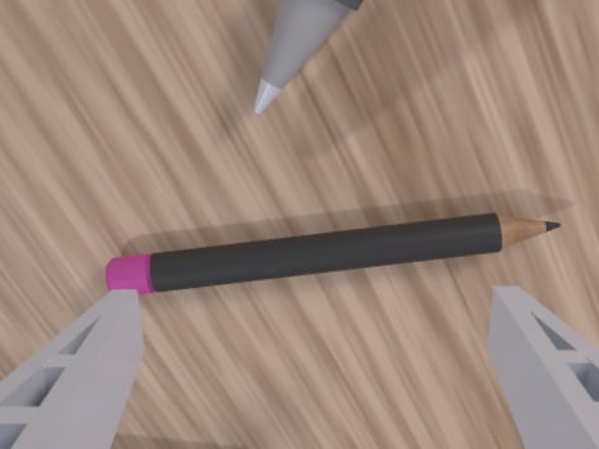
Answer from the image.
Shift needed to aim at the spot at (345, 336), excluding any forward motion? Give it in centimetres. Roughly is fine.

Shift 1 cm right and 3 cm down.

Shift needed to aim at the spot at (310, 25), excluding any forward motion? Give it in centimetres. Roughly is fine.

Shift 0 cm left and 5 cm up.

Shift needed to aim at the spot at (13, 225), excluding any forward motion? Give it in centimetres. Roughly is fine.

Shift 7 cm left and 0 cm up.

If we only count the gripper's forward direction, how far is the pen seen at (321, 253) from the fingertips? Give it in centimetres. Roughly is fine.

Estimated 3 cm.

